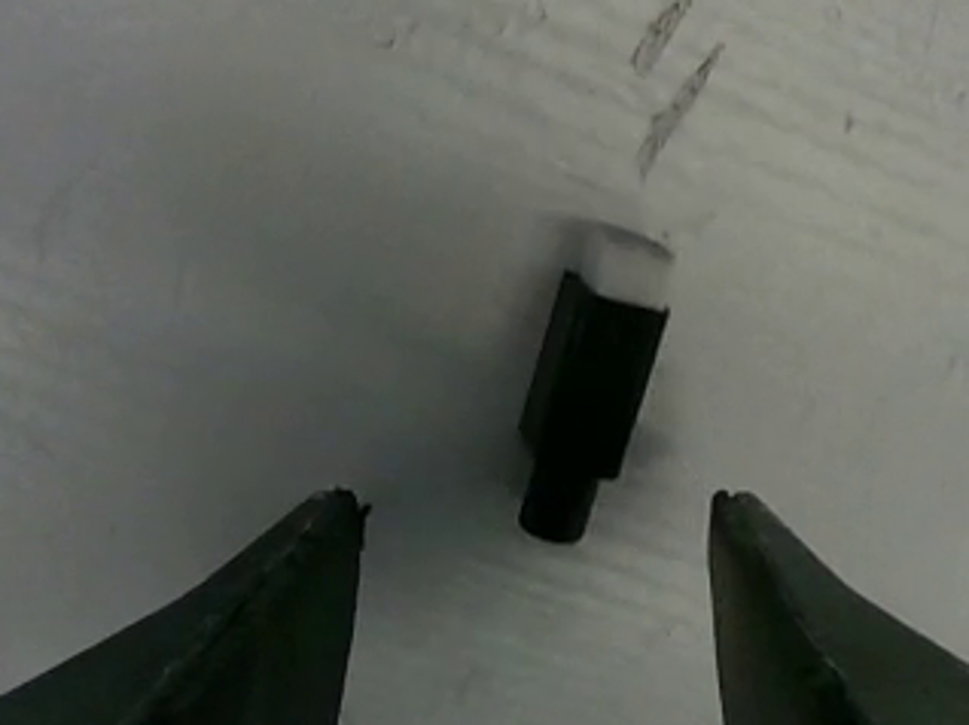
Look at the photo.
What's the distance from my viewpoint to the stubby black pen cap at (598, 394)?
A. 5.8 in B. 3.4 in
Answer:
A. 5.8 in
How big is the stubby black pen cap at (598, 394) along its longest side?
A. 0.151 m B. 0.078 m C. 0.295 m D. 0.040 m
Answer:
D. 0.040 m
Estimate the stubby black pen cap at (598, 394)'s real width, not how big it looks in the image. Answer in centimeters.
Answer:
1.4 cm.
